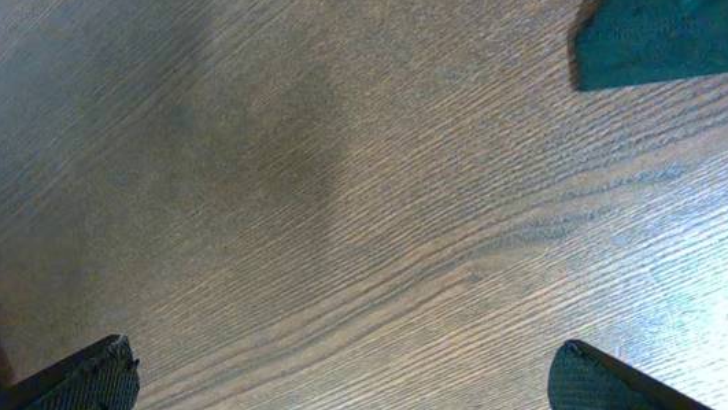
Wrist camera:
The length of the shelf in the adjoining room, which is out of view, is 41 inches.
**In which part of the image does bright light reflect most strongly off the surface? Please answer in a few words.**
The lower right

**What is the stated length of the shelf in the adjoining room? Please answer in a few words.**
41 inches

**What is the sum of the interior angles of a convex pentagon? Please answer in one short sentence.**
The interior angles of a convex pentagon sum to 540 degrees.

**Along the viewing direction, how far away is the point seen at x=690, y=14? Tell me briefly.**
It's 187 millimetres away.

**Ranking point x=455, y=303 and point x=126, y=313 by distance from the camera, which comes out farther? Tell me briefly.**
Farther: point x=126, y=313

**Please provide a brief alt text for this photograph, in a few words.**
Wood-grain surface viewed between dark gripper tips

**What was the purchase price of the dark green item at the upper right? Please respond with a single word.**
Unknown

